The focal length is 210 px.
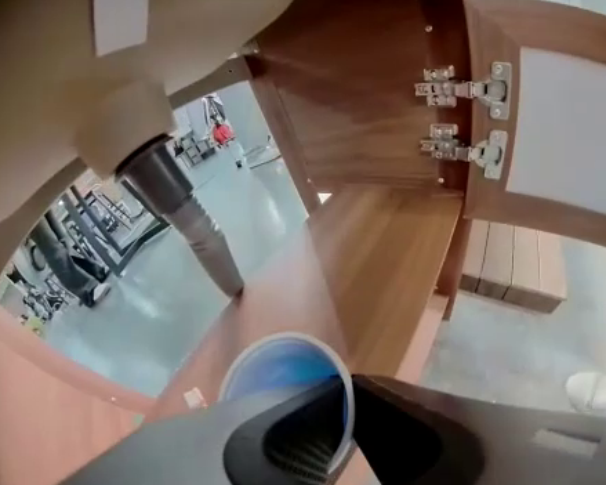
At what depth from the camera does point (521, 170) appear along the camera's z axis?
16.3 cm

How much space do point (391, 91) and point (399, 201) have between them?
0.507 feet

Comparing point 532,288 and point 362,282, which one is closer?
point 362,282

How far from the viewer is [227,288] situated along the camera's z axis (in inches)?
10.33

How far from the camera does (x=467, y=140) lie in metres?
0.206

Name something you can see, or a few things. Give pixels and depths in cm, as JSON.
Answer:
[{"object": "open brown wooden cabinet", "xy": [373, 243], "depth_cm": 24.5}]

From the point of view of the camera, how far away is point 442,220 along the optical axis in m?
0.231

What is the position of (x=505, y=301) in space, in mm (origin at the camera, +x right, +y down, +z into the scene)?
(608, 162, 428)

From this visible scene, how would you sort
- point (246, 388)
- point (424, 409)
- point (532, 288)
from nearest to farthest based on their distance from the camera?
1. point (424, 409)
2. point (246, 388)
3. point (532, 288)

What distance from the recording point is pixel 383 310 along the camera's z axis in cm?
17.5

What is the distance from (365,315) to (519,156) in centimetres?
25.6

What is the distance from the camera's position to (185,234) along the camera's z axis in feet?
0.610

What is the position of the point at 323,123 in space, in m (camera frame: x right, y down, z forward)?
(0.029, -0.206, 0.345)

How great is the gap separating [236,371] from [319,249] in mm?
192

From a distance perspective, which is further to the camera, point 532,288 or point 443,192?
point 532,288

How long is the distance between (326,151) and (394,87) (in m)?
0.168

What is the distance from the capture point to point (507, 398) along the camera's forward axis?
26.2 centimetres

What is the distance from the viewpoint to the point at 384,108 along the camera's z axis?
0.260 m
